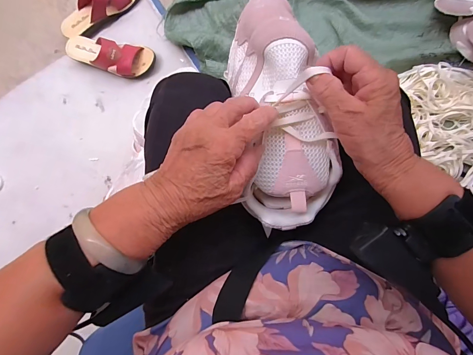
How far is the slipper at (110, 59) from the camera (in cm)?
75.5
